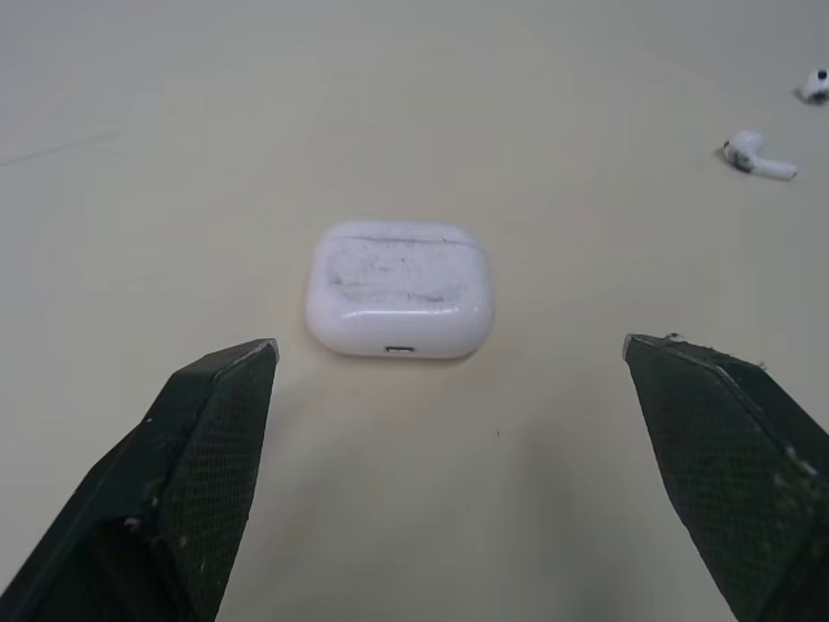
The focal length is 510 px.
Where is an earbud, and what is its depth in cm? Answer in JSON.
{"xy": [744, 148], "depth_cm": 21.0}
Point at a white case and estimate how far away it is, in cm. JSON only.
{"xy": [402, 288], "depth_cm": 13.4}
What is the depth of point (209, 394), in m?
0.070
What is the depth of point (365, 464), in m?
0.114
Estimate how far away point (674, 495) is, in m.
0.081
